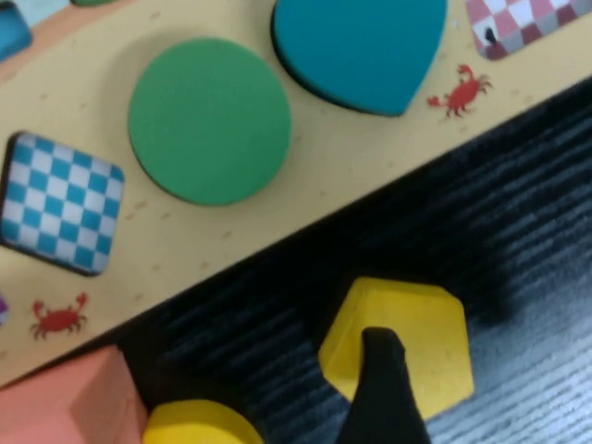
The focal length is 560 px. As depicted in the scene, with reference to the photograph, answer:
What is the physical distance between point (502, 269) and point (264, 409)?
70mm

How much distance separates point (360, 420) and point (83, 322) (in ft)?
0.237

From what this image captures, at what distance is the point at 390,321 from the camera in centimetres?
12.2

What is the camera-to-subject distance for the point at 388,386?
8.7 centimetres

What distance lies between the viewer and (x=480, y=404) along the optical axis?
148 mm

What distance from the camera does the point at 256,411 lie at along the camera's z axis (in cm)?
13.9

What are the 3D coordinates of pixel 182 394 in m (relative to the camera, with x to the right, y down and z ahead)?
(-0.028, 0.040, 0.136)

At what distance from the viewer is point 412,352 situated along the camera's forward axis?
0.123 meters

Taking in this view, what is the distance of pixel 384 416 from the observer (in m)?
0.078

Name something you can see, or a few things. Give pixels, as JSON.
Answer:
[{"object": "pentagon", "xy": [422, 342]}]

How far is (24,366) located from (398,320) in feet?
0.268

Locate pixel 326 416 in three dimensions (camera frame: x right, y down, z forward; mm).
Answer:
(7, 47, 141)

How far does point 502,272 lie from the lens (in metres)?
0.145

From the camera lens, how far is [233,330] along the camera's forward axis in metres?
0.136

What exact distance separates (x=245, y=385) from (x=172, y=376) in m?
0.018
